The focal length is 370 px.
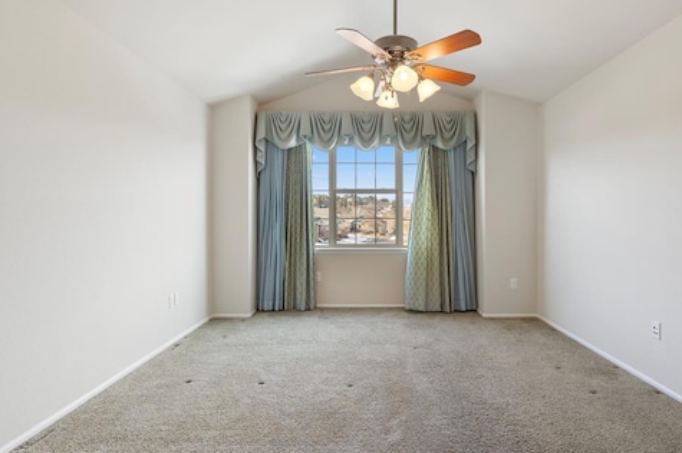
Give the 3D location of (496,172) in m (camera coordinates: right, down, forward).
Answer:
(1.69, -0.58, 3.89)

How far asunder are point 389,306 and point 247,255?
1.73 meters

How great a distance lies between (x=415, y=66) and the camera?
2056 mm

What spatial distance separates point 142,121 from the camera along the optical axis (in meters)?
2.90

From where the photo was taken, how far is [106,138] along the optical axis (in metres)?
2.51

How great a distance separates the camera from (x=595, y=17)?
229cm

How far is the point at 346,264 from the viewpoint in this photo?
444cm

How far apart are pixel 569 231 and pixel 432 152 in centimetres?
165

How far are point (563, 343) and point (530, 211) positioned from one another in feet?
4.66

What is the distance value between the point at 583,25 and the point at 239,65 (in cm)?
270

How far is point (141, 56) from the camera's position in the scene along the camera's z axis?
112 inches

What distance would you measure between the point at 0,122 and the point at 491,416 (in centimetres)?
287

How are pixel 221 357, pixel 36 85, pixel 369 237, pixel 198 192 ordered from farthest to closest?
pixel 369 237 → pixel 198 192 → pixel 221 357 → pixel 36 85

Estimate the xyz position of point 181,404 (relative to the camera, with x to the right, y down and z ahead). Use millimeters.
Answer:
(-930, 1052, 2279)

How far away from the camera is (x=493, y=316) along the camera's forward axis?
392 cm

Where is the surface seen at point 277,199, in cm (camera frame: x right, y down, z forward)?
(-70, -31, 426)

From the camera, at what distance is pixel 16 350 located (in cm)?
192

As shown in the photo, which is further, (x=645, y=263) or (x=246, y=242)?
(x=246, y=242)

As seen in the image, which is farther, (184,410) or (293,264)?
(293,264)

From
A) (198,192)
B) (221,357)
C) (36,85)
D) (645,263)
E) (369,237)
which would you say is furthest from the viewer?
(369,237)

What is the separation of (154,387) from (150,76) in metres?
2.29

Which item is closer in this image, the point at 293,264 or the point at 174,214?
the point at 174,214

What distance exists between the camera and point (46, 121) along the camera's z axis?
2059mm
